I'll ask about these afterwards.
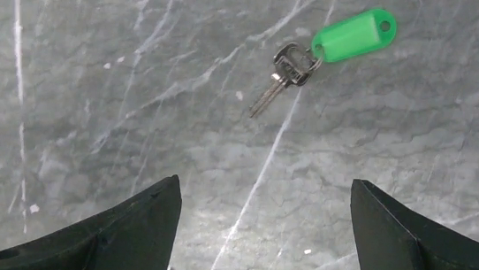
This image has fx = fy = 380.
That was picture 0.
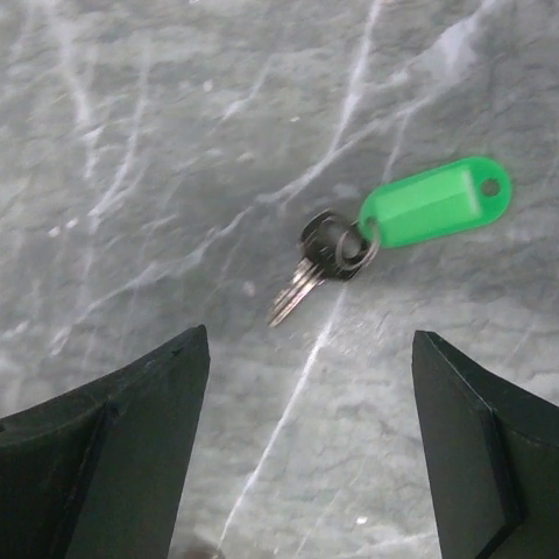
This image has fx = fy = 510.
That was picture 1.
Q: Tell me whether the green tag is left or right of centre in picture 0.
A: Right.
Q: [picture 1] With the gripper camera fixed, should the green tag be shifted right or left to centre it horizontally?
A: Left.
